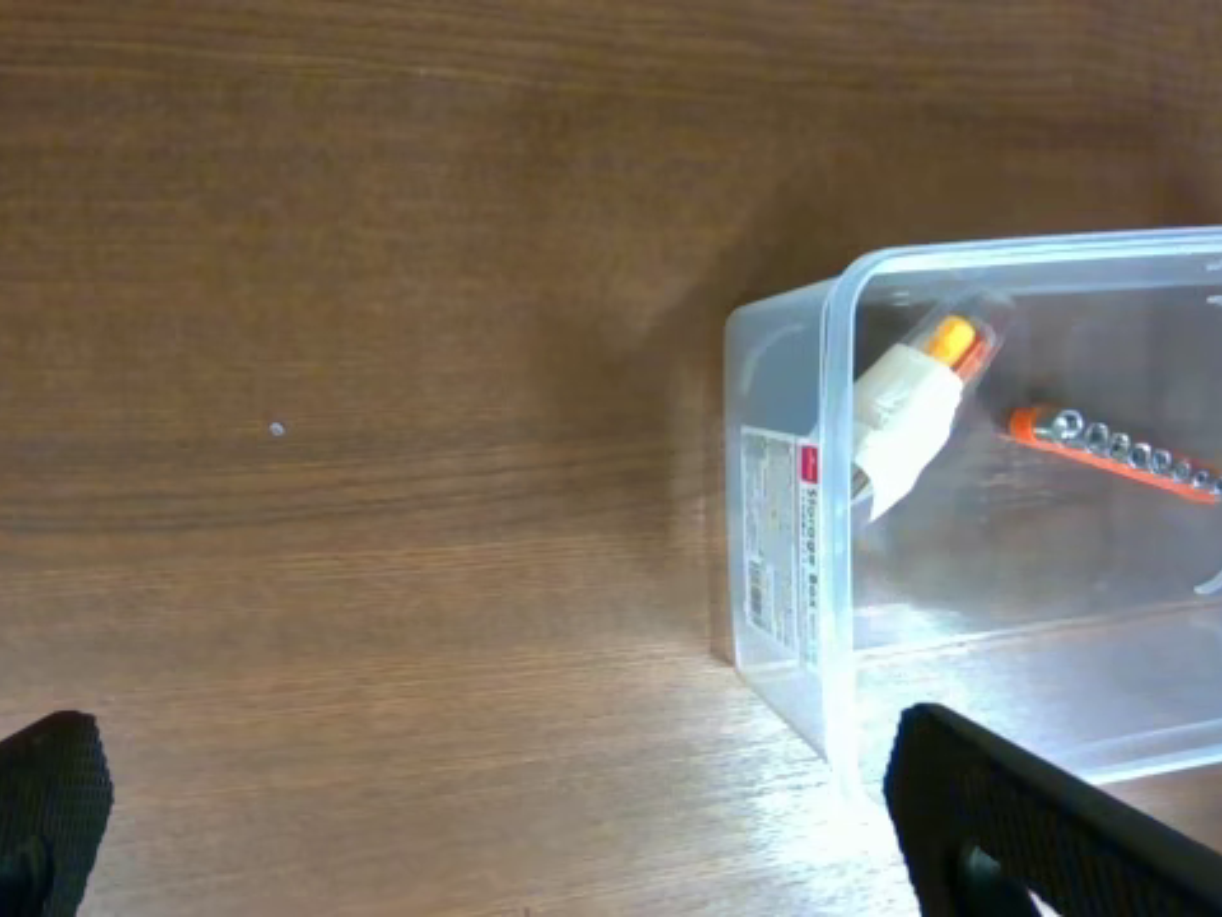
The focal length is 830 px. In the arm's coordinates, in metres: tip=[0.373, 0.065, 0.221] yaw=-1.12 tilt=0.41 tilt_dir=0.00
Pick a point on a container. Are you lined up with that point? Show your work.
Container: pixel (1052, 599)
Where the gripper would land: (390, 493)
Offset right in the image ≈ 0.316 m
Offset up in the image ≈ -0.056 m
Image right, in the arm's axes = (cos(yaw), sin(yaw)) = (cos(-1.12), sin(-1.12)) = (0.436, -0.900)
Image up, in the arm's axes = (-sin(yaw), cos(yaw)) = (0.900, 0.436)
Move = offset right · image right + offset up · image up = 0.316 · (0.436, -0.900) + (-0.056) · (0.900, 0.436) = (0.087, -0.309) m
Target = tip + move = (0.373, 0.065) + (0.087, -0.309) = (0.460, -0.244) m
Length of the move = √(0.087² + (-0.309)²) = 0.321 m
Lined up (within 0.02 m)? 0.321 ≥ 0.02, so no
